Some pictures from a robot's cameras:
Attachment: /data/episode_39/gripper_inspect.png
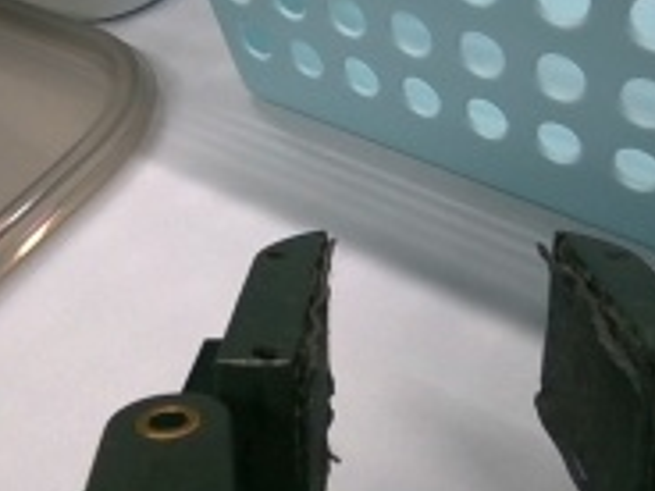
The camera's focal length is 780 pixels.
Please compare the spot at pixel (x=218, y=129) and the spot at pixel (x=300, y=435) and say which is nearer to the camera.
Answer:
spot at pixel (x=300, y=435)
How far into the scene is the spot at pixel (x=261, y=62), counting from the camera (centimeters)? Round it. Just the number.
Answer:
18
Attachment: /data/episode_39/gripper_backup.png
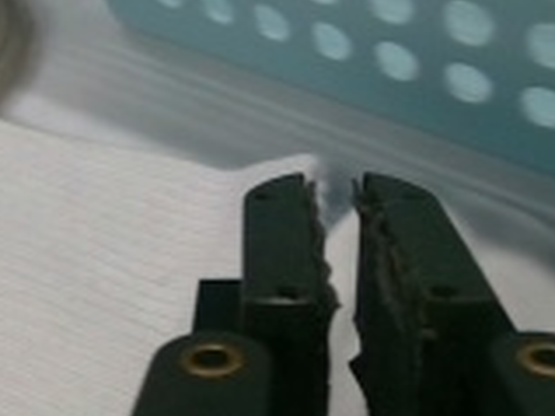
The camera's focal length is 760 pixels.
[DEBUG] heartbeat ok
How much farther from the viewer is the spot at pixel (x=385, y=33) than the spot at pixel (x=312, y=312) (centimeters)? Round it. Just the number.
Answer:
7
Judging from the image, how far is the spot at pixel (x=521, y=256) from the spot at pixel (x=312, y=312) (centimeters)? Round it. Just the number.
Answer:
8
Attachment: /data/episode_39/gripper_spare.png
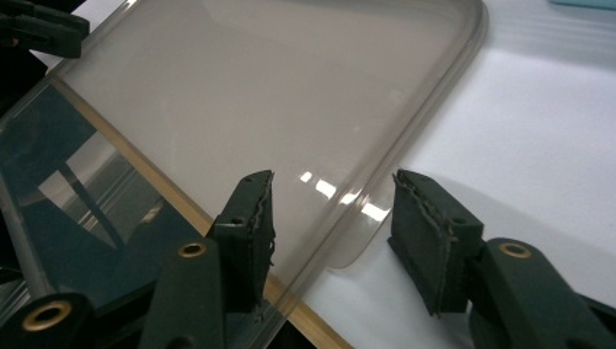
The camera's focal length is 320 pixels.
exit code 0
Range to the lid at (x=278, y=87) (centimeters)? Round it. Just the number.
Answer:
17
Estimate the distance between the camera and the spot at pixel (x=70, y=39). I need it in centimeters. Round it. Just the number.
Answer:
26
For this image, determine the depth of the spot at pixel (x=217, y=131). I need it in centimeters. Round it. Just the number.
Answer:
17
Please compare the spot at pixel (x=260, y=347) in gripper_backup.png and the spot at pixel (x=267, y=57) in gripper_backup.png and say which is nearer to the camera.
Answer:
spot at pixel (x=260, y=347) in gripper_backup.png
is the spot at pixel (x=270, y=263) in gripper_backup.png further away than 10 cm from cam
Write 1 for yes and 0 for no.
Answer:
0
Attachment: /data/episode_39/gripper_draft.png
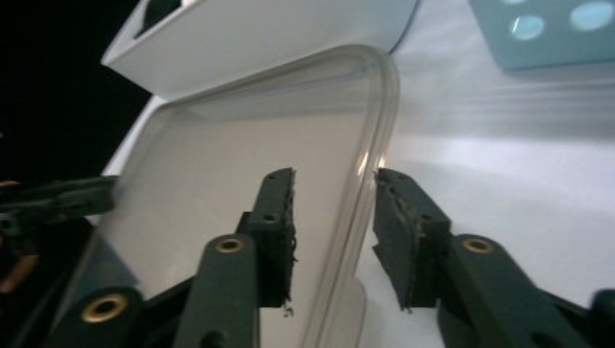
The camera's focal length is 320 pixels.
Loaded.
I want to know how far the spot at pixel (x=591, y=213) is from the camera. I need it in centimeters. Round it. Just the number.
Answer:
8
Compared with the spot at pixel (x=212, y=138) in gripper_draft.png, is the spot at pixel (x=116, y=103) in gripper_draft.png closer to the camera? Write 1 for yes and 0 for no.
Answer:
0
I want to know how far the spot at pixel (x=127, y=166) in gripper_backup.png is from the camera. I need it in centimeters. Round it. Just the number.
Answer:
17
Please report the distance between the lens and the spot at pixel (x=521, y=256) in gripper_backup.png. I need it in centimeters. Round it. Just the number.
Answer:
15
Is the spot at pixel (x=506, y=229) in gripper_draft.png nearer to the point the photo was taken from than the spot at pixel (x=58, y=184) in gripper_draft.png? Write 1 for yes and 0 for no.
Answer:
1
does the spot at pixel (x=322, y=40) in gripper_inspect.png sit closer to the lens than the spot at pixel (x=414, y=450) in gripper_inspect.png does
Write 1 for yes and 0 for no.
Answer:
0
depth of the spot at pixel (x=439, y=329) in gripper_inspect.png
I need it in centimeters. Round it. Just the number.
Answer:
15
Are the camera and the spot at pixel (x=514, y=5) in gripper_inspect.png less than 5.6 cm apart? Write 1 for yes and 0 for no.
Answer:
0
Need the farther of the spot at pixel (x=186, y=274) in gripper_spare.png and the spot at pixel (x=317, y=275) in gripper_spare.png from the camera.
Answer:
spot at pixel (x=317, y=275) in gripper_spare.png
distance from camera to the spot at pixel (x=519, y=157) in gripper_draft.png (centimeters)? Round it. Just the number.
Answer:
10
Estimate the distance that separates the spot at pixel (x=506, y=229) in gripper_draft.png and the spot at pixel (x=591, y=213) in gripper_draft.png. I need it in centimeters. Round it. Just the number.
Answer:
2
